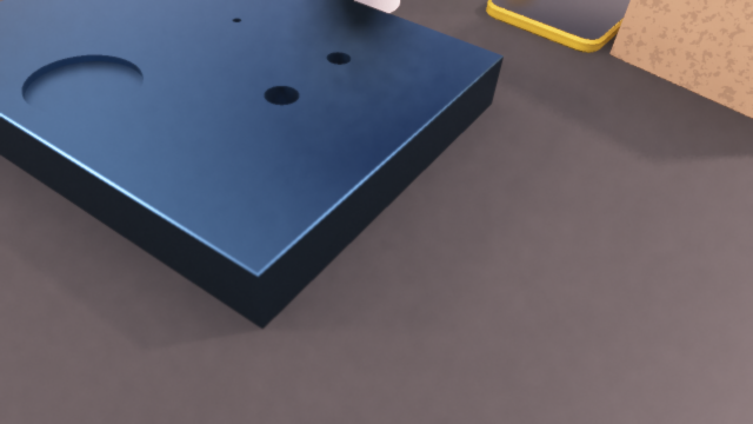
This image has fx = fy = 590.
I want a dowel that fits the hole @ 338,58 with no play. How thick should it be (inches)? around 0.4 inches
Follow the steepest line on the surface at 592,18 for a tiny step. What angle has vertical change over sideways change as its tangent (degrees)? around 0°
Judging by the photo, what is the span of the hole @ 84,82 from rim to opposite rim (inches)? around 1.8 inches
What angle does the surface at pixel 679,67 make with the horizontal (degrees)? around 90°
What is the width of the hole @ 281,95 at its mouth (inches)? around 0.6 inches
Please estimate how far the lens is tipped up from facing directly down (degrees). around 47°
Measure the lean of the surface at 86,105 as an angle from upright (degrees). around 90°
